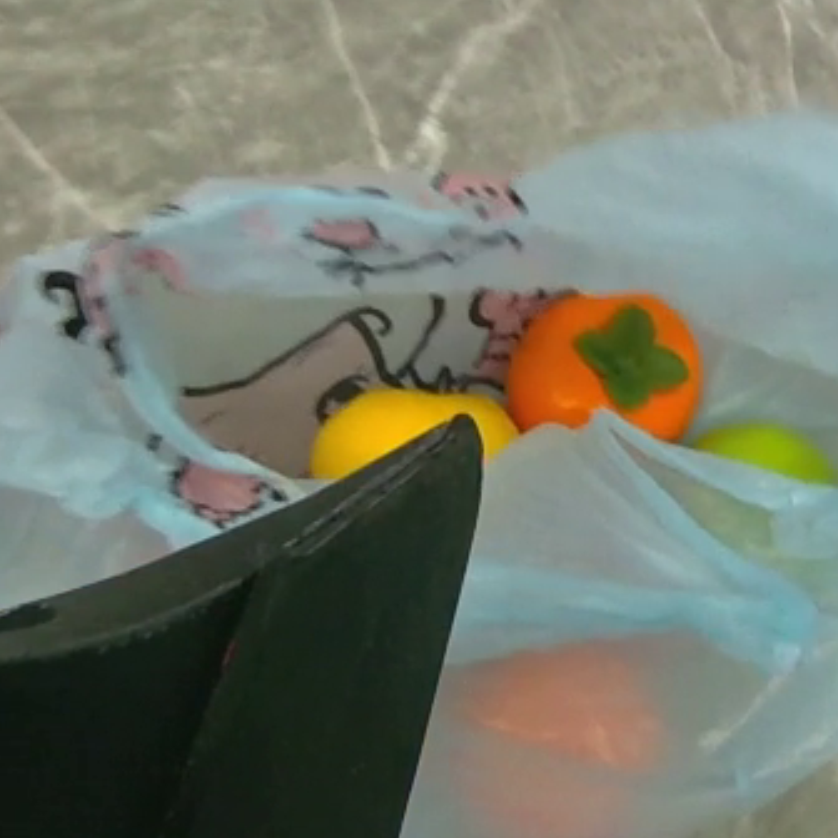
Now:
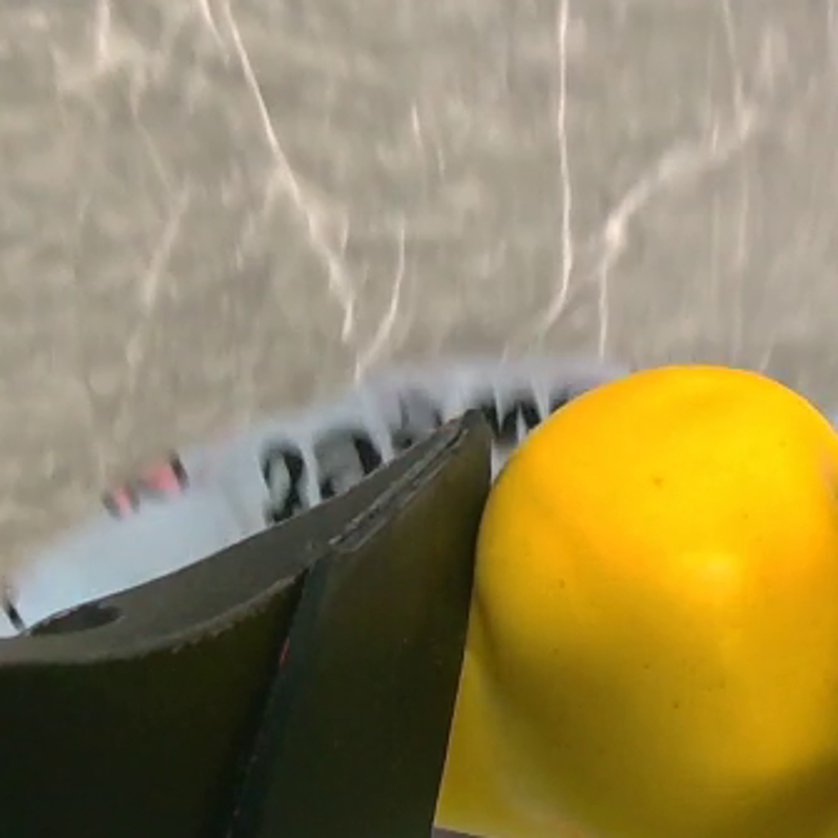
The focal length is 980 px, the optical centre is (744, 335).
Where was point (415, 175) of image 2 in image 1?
[202, 144]
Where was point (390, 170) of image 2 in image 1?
[173, 148]
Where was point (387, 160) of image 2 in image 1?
[167, 139]
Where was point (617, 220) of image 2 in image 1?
[430, 124]
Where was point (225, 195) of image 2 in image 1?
[9, 226]
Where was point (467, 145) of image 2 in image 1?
[247, 98]
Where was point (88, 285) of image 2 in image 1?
out of view
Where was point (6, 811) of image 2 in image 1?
on the gripper
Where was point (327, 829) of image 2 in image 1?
on the gripper
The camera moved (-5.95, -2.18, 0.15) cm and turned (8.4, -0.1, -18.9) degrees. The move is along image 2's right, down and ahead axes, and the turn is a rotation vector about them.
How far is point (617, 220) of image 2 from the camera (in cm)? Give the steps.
In image 1: (430, 124)
Lens distortion: small
With the camera's turn undone = (430, 124) rotated by (-8.4, 0.1, 18.9) degrees = (500, 182)
Disparity in x = 500 - 617 = -117 px
Pixels from centre = 500 - 744 = -244 px
Depth = (focal length * move right - pixels from centre * move ahead) / disparity = (980 * (-5.95) - (-244) * 0.15) / (-117) = (-5831 - (-36.6)) / (-117) = -5794.4 / (-117) = 49.5 cm
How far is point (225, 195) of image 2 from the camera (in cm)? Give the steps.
In image 1: (9, 226)
Lens distortion: too large to triangulate
Depth by eye: about 37.8 cm
